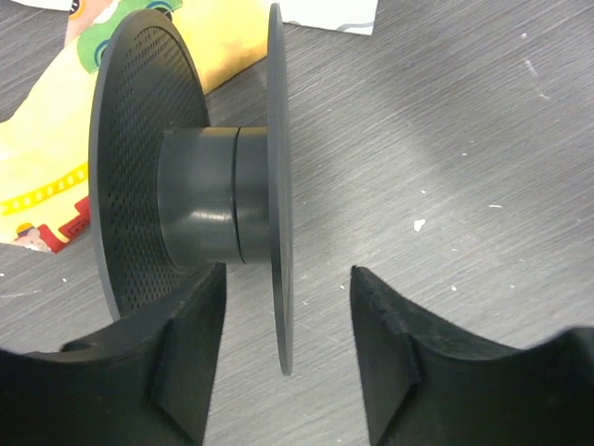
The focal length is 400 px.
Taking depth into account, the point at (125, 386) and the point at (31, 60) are 36.3 cm apart.
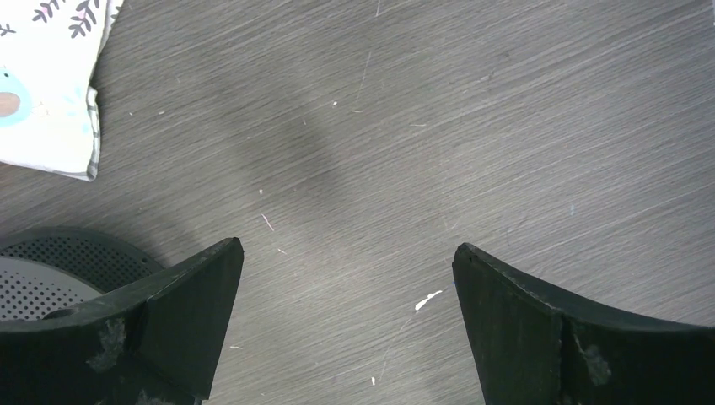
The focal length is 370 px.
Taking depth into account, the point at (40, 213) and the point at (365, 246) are 25.1 cm apart.
